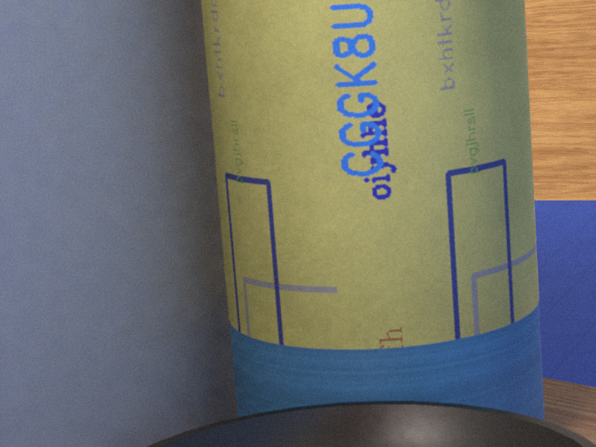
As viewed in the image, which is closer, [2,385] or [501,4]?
[2,385]

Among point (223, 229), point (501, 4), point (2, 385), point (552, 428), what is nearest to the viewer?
point (2, 385)

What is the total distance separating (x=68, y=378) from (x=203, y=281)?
83 millimetres

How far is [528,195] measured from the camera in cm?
44.0

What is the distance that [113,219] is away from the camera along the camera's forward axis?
0.413m

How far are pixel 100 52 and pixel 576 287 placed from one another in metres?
0.281

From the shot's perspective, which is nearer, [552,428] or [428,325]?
[552,428]

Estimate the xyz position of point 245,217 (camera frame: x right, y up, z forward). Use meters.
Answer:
(-0.014, 0.002, 0.431)

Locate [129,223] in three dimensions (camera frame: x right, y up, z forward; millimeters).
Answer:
(-44, 0, 421)

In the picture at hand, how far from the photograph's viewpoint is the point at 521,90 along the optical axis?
0.432 meters

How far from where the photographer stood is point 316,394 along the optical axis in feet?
1.401

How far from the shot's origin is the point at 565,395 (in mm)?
498

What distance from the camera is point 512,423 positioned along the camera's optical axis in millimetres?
397

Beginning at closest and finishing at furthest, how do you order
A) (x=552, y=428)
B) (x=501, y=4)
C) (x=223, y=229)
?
(x=552, y=428)
(x=501, y=4)
(x=223, y=229)

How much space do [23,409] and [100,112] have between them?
8.0 cm

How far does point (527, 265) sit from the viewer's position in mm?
439

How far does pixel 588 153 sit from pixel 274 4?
124.0cm

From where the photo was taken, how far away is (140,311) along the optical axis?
427mm

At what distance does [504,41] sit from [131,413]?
0.450 ft

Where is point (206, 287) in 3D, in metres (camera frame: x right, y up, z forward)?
(-0.026, -0.018, 0.469)

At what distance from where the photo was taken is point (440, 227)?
41.6 centimetres
